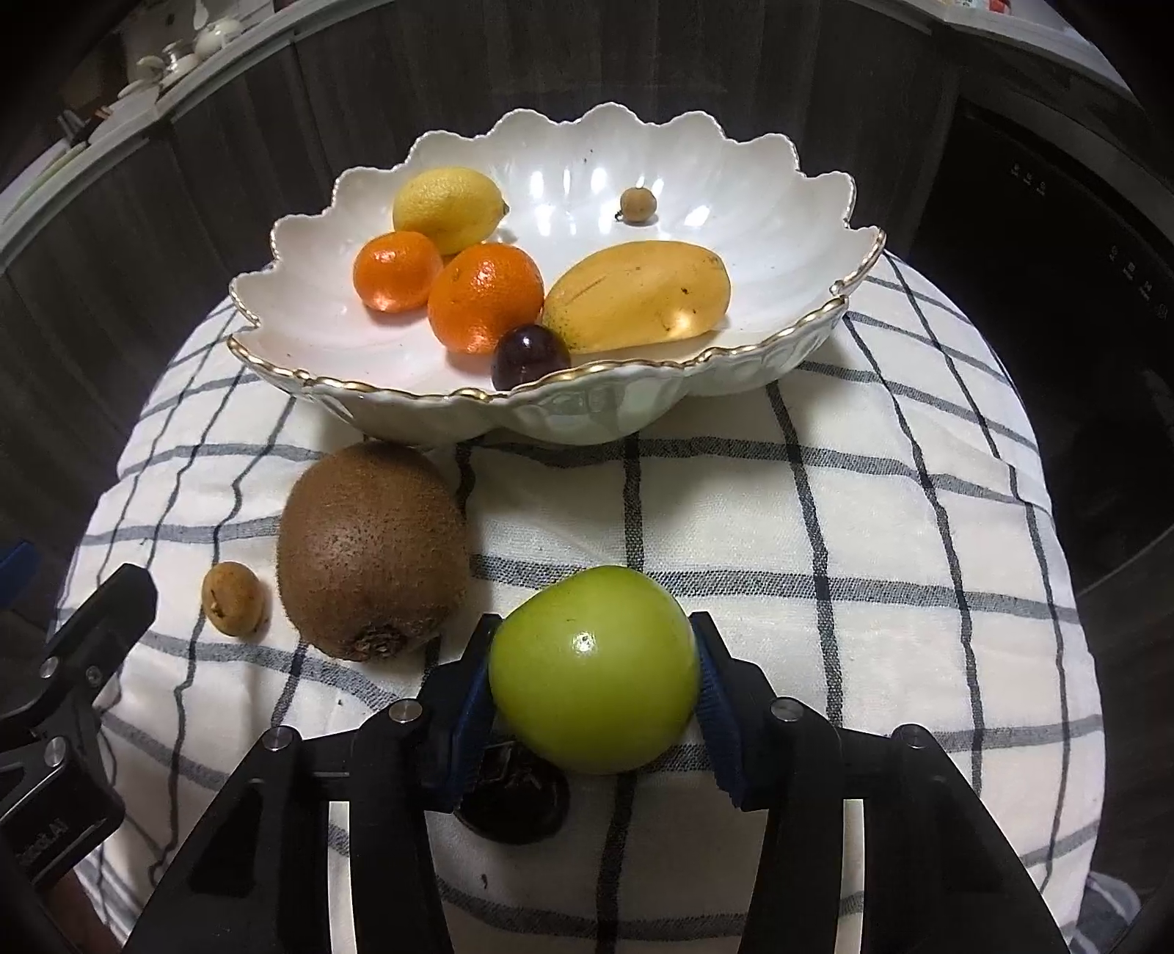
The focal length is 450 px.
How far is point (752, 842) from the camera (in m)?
0.094
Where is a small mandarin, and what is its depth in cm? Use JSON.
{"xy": [397, 266], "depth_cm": 17.5}
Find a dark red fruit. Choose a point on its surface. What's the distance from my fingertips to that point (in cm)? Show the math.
Where the fingertips would meet: pixel (597, 629), depth ≈ 12.9 cm
Dark red fruit: pixel (527, 352), depth ≈ 14.3 cm
Forward = object depth - fingertip depth = 14.3 - 12.9 = 1.4 cm
Right of the fingertips ≈ -2.3 cm
Down from the fingertips ≈ -8.7 cm
Total distance = √(forward² + right² + down²) = √(1.4² + (-2.3)² + (-8.7)²) = 9.1 cm
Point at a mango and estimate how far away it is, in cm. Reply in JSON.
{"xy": [633, 293], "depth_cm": 14.9}
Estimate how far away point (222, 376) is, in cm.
20.5
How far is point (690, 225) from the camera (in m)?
0.225
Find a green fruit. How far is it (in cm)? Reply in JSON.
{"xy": [593, 667], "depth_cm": 8.0}
